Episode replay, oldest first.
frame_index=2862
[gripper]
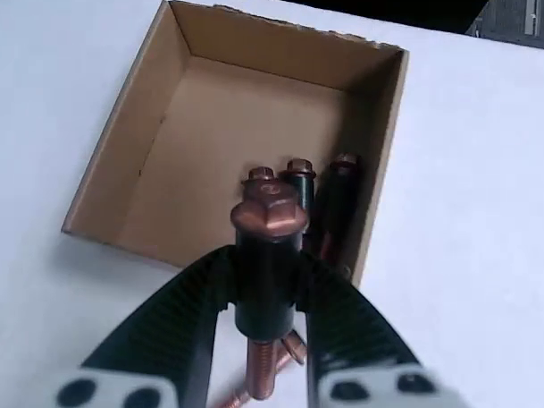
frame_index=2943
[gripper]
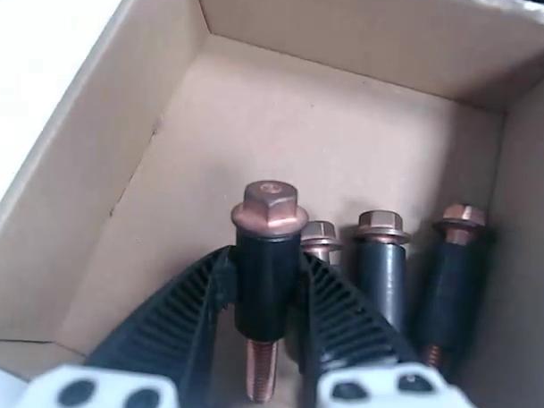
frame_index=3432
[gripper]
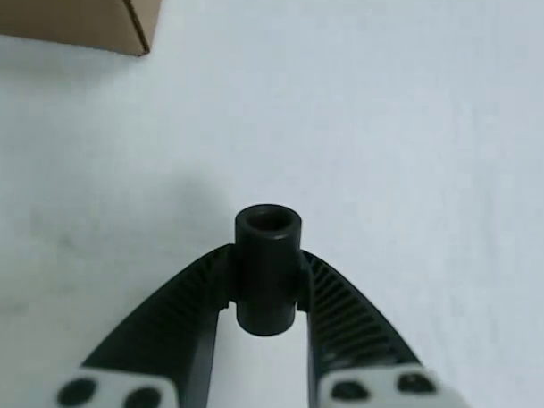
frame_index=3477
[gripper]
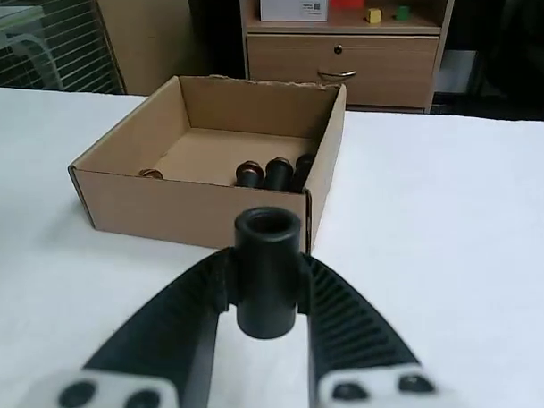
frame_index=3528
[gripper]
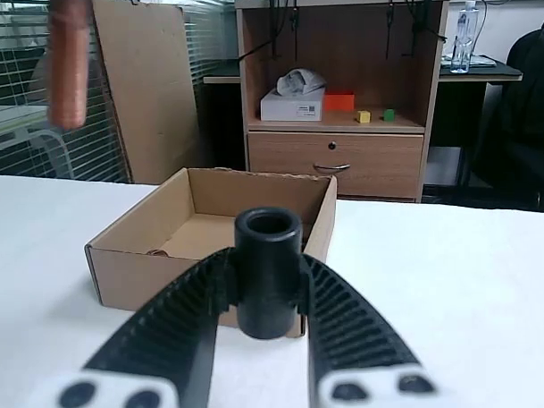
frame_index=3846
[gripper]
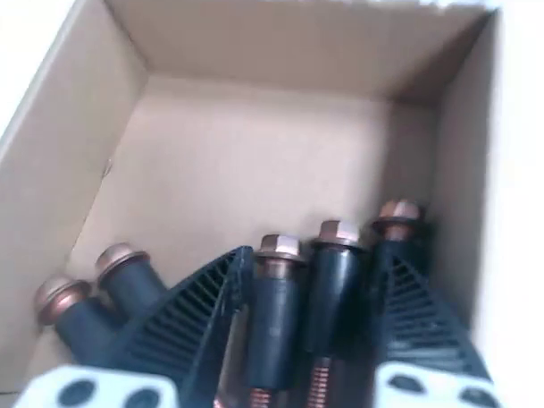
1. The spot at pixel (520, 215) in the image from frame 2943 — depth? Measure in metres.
About 0.138 m.
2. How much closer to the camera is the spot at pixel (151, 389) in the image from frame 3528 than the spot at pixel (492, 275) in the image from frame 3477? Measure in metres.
0.165 m.
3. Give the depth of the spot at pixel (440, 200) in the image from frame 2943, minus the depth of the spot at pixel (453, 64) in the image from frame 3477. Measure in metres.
-1.892 m.
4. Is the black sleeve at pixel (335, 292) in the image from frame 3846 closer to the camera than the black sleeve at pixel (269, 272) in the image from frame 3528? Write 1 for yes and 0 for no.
0
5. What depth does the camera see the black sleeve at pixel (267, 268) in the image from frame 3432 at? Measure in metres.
About 0.119 m.
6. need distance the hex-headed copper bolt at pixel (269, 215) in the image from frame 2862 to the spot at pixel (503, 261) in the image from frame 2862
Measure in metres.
About 0.200 m.
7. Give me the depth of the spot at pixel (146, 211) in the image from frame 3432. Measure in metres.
About 0.172 m.
